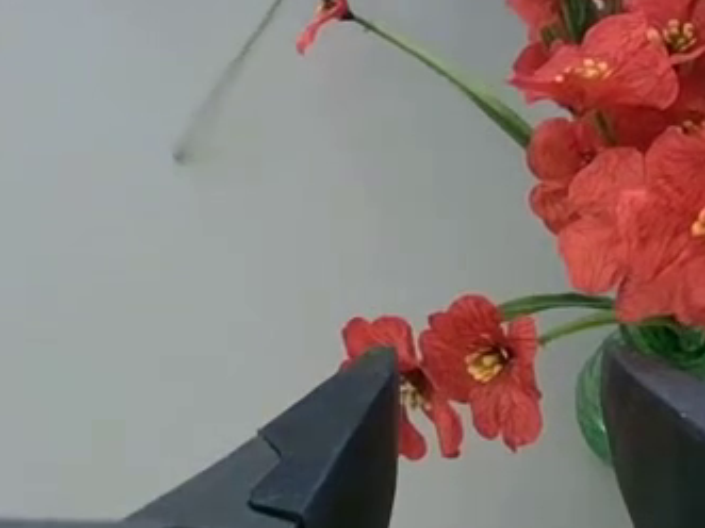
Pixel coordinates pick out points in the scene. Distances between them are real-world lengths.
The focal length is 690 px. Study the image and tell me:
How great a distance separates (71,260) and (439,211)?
0.27 m

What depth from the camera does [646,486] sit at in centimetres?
8.4

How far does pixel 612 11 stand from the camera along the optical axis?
0.18 metres

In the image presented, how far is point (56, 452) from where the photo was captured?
452 mm

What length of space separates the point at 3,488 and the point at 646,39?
44.9 centimetres

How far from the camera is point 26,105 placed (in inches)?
25.46

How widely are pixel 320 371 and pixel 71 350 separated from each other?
177 mm

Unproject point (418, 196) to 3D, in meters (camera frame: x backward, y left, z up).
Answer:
(-0.502, -0.049, 0.049)

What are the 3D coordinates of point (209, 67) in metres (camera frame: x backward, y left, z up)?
(-0.626, 0.123, 0.173)

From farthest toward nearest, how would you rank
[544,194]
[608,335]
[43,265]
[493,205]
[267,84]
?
[267,84] → [43,265] → [493,205] → [608,335] → [544,194]

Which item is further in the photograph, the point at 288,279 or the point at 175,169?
the point at 175,169

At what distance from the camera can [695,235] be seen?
0.392ft

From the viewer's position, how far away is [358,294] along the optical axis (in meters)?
0.47

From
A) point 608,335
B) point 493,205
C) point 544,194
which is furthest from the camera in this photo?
point 493,205

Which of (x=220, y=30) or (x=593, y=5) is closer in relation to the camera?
(x=593, y=5)

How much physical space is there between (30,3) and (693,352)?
71.8 cm

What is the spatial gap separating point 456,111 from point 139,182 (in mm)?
256

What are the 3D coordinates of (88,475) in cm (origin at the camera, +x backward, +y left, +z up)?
(-43.8, 15.8, -12.9)

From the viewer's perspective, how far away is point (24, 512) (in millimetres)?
435

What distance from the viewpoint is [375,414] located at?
84 millimetres

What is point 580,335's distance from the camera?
41.7cm

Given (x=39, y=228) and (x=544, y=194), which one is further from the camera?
(x=39, y=228)

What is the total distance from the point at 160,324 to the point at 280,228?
10.5cm
